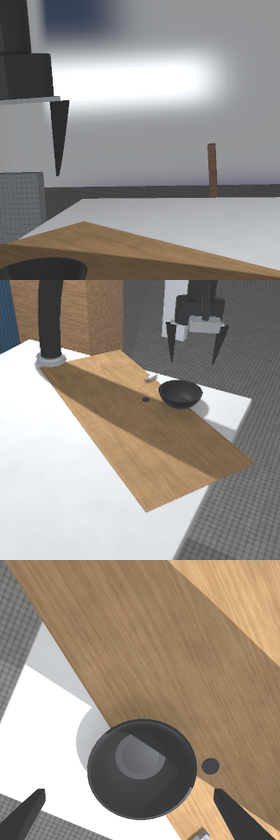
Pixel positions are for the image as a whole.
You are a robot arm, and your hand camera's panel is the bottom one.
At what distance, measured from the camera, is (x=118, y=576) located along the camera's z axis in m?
0.230

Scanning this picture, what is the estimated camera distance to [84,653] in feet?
0.798

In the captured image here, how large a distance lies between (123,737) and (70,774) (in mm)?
84

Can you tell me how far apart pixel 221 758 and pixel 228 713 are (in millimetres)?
57

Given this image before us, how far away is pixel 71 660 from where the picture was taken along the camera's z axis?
244 mm

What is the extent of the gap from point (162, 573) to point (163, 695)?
0.423 ft

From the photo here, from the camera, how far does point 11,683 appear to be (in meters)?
0.970

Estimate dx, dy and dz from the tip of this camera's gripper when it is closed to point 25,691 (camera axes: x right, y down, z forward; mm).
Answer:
(-124, -60, 129)

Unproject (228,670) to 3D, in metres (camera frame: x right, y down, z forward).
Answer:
(0.100, -0.033, 0.256)

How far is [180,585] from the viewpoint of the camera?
23.6 centimetres

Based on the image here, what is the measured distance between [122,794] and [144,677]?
0.137 meters

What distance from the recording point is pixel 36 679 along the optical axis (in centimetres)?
24.7

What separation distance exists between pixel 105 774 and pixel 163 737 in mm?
80

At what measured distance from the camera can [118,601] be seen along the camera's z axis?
0.771ft

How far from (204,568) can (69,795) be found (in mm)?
304

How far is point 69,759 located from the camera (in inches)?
10.51

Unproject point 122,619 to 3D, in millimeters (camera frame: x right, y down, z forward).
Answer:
(-19, -87, 239)

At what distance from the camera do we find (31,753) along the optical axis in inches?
10.35

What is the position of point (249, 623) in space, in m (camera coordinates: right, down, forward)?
(0.121, -0.084, 0.247)
